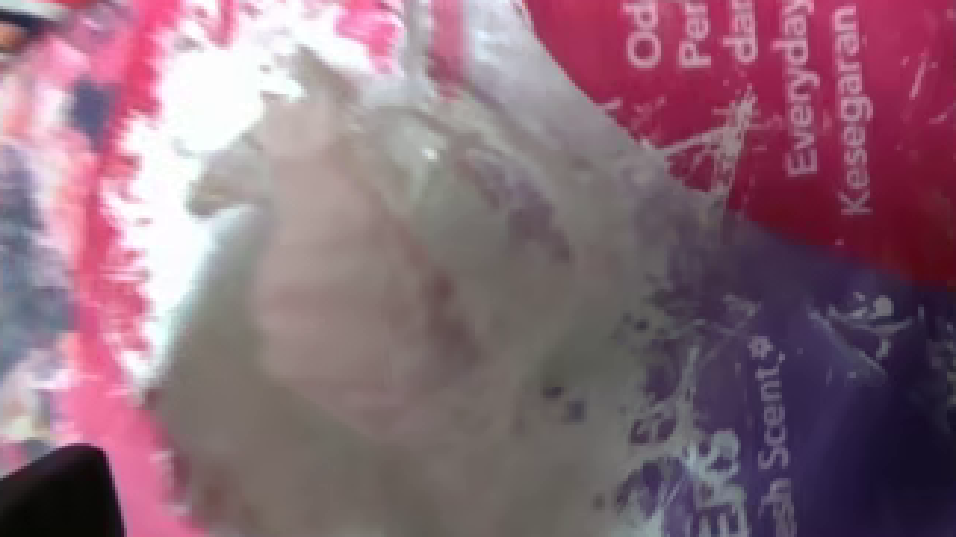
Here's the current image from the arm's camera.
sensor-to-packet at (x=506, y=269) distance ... 4in
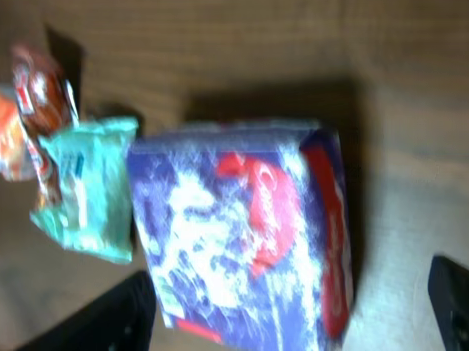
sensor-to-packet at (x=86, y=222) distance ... 10in
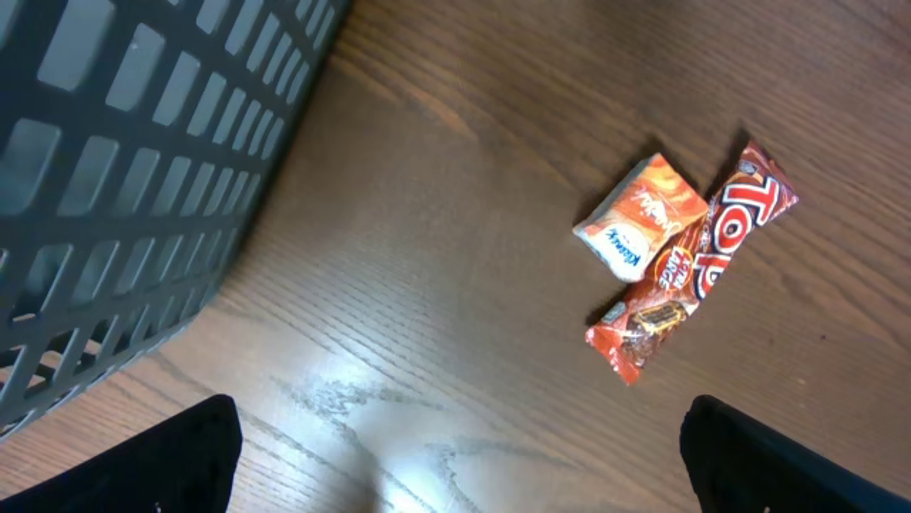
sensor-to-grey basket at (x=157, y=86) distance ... 6in
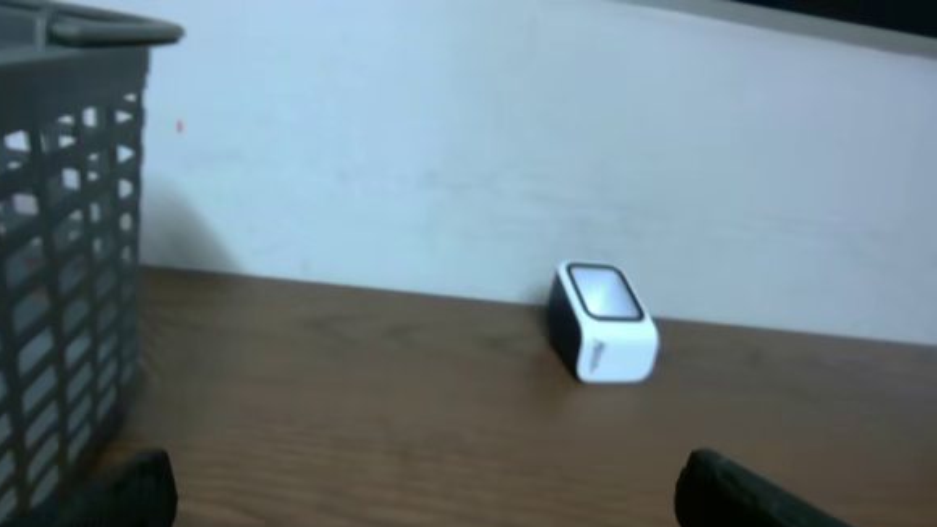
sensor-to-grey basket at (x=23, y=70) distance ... 8in
